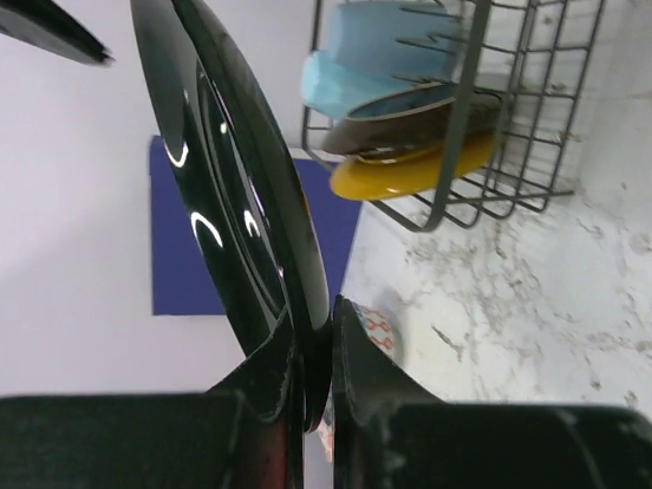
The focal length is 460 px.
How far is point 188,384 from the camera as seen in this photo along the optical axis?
822mm

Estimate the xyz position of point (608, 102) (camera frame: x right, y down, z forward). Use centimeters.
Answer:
(18.1, -9.1, 29.3)

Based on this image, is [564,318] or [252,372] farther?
[564,318]

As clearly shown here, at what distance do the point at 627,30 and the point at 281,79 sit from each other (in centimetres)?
49.6

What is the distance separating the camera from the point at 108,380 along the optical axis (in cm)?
77.8

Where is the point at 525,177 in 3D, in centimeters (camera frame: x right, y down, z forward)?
(15.9, -5.3, 36.7)

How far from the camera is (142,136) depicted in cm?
66.4

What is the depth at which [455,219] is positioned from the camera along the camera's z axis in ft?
1.47

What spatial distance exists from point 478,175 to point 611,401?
0.720 ft

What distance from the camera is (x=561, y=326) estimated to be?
32.4cm

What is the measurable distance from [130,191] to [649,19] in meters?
0.64

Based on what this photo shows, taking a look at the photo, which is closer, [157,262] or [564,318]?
[564,318]

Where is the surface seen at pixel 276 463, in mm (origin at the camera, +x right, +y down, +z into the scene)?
(-6, 27, 56)

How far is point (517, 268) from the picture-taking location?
1.215ft

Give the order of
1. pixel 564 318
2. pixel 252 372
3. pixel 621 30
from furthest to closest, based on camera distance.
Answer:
1. pixel 564 318
2. pixel 621 30
3. pixel 252 372

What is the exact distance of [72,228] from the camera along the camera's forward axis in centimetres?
68.1

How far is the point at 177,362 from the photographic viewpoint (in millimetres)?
801

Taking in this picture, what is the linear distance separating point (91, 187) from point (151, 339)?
0.27m

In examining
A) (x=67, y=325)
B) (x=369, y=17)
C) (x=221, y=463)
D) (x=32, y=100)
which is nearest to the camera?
(x=221, y=463)

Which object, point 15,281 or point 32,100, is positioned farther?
point 15,281

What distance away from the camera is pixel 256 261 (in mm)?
178

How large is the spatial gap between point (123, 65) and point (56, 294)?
0.36 metres

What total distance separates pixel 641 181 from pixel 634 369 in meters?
0.11
